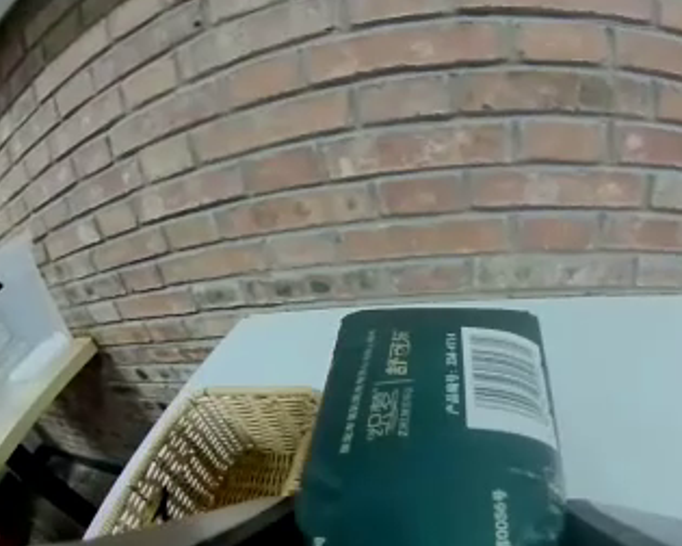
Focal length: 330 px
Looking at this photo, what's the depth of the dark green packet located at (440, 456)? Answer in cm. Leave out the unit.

8.4

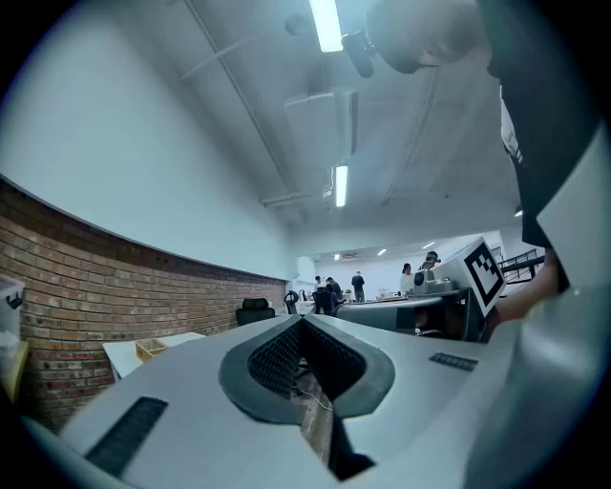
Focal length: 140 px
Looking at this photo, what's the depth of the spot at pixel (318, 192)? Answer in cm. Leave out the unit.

253.9

